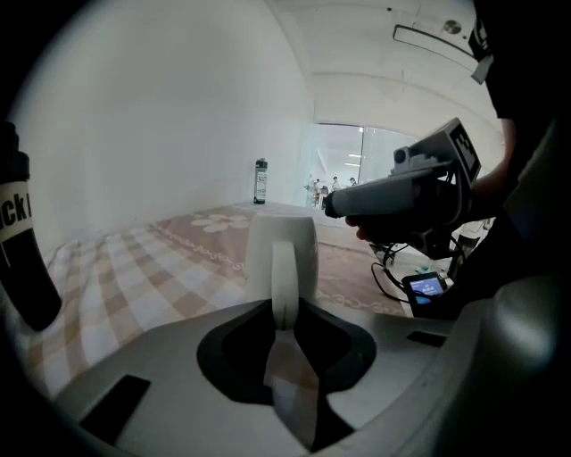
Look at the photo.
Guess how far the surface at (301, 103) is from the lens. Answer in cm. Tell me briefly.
127.1 cm, roughly.

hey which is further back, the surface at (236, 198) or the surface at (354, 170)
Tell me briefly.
The surface at (354, 170), I'd say.

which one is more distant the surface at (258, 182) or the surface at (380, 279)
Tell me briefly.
The surface at (258, 182).

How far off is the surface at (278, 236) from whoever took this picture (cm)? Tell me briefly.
About 10.9 cm.

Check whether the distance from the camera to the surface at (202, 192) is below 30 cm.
no

